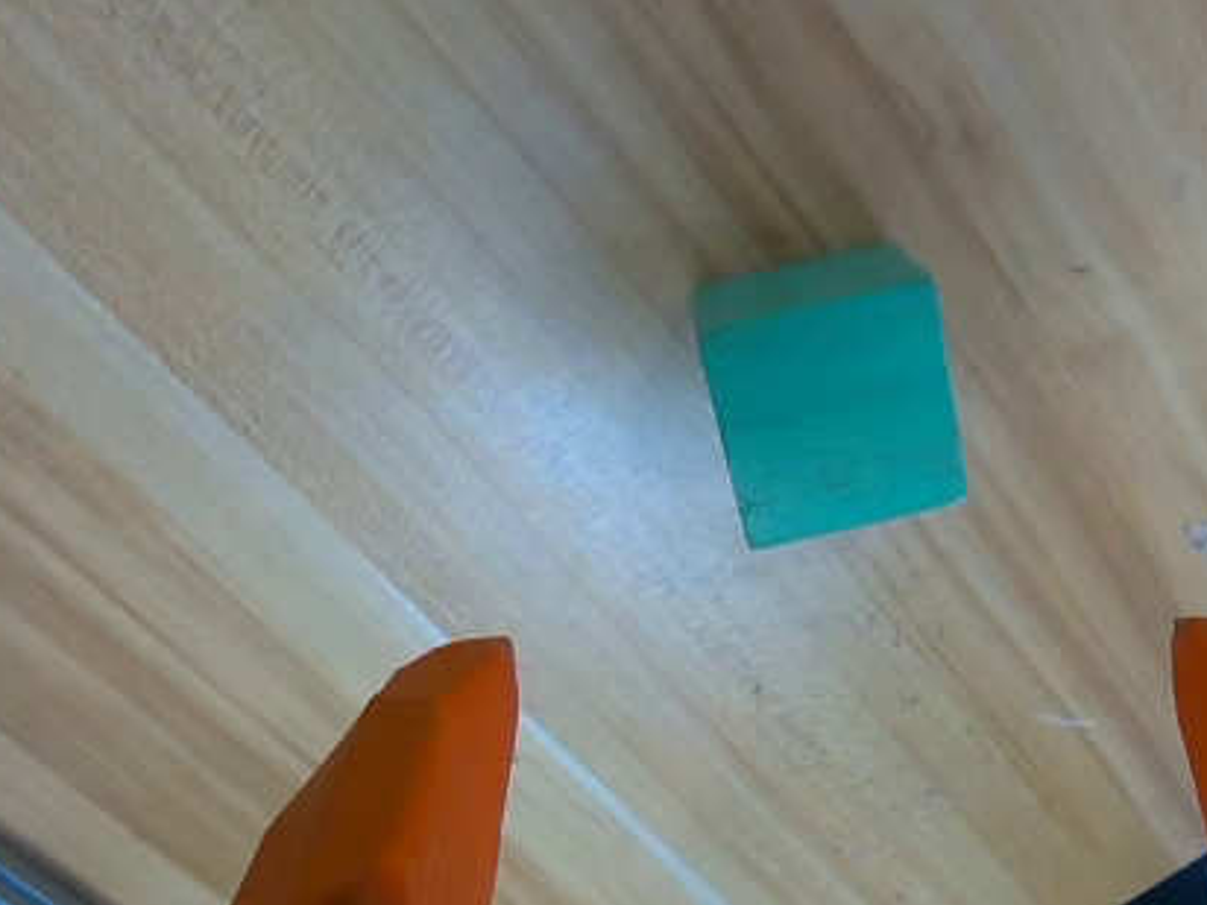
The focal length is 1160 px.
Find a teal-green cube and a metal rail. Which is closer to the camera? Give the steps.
Teal-green cube: pixel (830, 396), depth ~ 19.3 cm
Metal rail: pixel (19, 897), depth ~ 26.0 cm
Compare the depths: 19.3 < 26.0
Answer: teal-green cube
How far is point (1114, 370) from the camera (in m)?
0.24
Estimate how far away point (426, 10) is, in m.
0.20
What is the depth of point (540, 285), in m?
0.22
